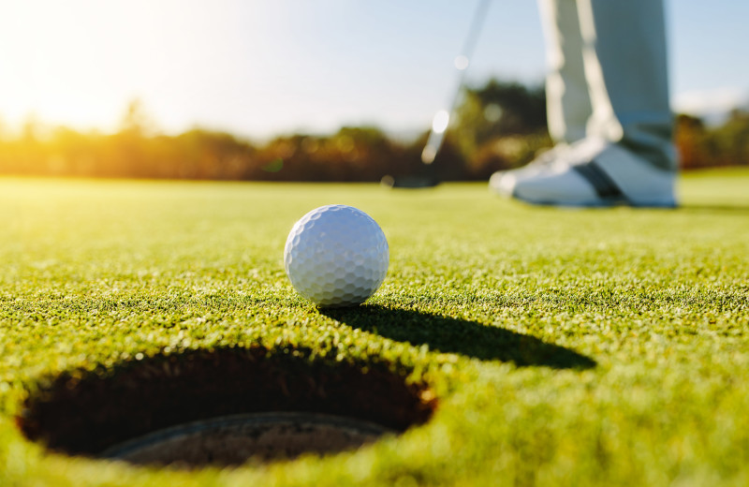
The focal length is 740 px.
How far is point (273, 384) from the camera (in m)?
0.241
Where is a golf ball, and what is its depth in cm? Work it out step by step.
Location: (336, 256)
Opposite edges: (284, 251), (389, 260)
Span in the image = √((389 - 284)² + (260 - 251)²) = 105 px
True span ≈ 3.9 cm
Distance from the camera = focal length · true span / span in the image = 740 · 3.9 / 105 = 27.5 cm
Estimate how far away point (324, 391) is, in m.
0.238
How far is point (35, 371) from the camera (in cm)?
22.5
